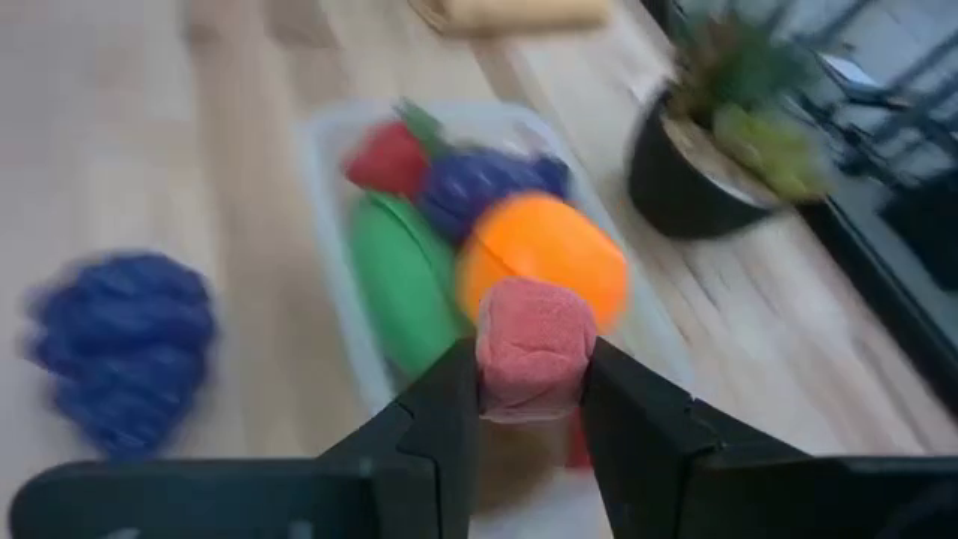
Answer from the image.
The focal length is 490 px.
Judging by the image, how wide do you think the small pink fruit is in cm? -> 2.3 centimetres
Need depth of the small pink fruit from the camera. [cm] -> 9.3 centimetres
